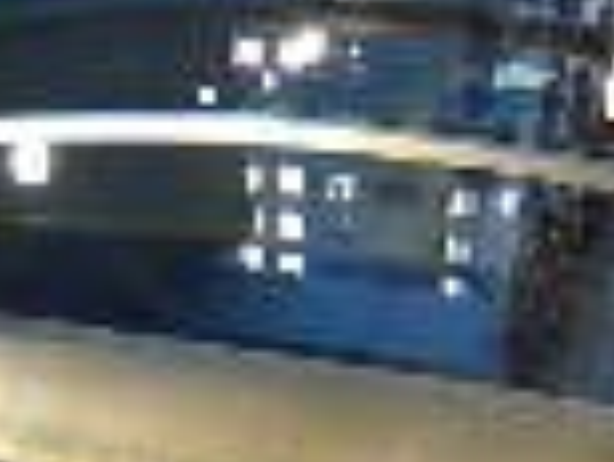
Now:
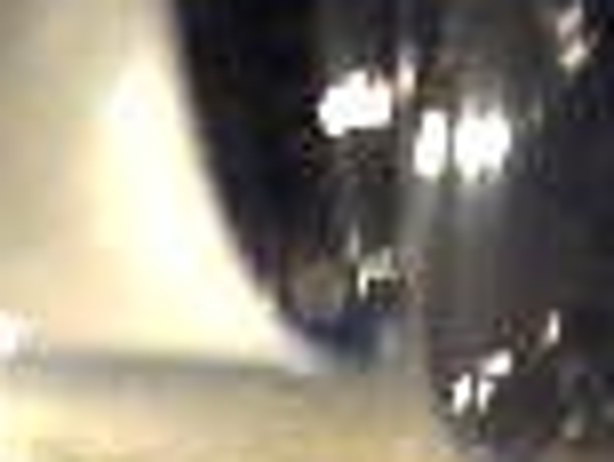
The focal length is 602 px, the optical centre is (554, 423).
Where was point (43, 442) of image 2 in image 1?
[34, 427]
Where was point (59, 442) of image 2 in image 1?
[51, 428]
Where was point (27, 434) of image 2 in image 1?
[19, 417]
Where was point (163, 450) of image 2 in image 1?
[154, 443]
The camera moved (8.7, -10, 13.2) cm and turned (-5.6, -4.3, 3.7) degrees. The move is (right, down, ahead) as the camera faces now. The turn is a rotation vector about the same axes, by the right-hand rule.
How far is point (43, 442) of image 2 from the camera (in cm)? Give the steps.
In image 1: (34, 427)
Lens distortion: too large to triangulate
Depth: about 167.1 cm
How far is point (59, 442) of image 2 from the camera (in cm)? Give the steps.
In image 1: (51, 428)
Lens distortion: too large to triangulate
Depth: about 166.9 cm
